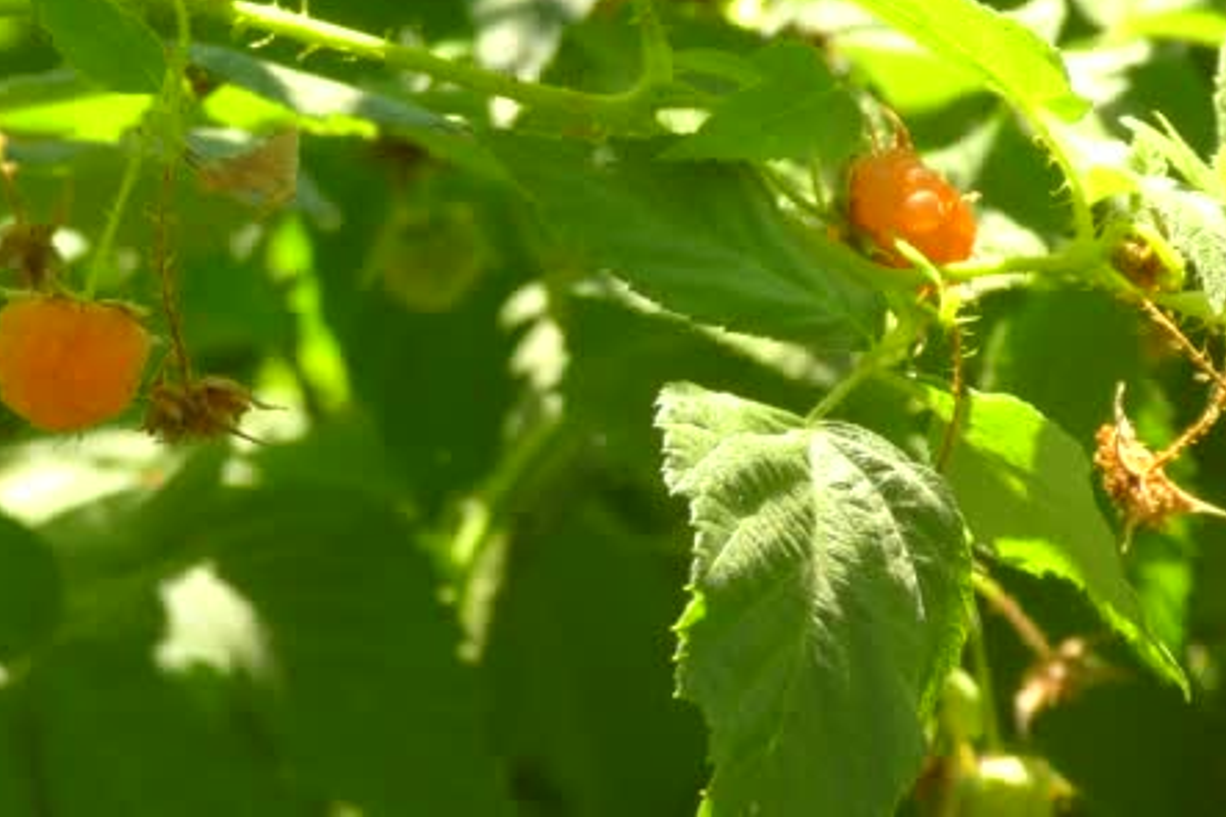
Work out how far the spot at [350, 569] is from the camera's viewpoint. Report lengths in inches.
Estimated at 21.1 inches.
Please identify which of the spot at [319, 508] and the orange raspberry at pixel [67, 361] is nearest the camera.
The orange raspberry at pixel [67, 361] is closer.
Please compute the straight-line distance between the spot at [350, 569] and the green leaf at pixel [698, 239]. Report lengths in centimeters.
It's about 14.1 centimeters.
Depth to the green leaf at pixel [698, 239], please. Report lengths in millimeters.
I'd say 410 millimeters.
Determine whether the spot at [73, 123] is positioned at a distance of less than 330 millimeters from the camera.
No
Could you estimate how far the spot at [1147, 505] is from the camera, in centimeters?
It's roughly 42.3 centimeters from the lens.
